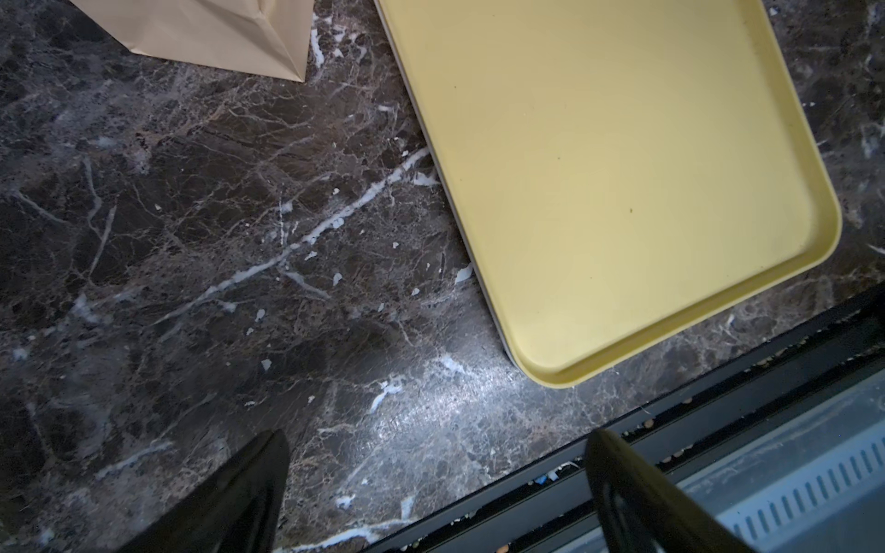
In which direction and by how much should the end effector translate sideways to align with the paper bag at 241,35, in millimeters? left: 114 mm
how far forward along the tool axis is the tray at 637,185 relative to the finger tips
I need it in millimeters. 168 mm
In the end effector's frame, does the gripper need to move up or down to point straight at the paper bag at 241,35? up
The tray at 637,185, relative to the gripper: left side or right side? right
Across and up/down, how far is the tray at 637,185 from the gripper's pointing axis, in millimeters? right: 149 mm and up: 37 mm
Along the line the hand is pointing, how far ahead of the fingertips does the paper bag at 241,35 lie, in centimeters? 15.6 cm
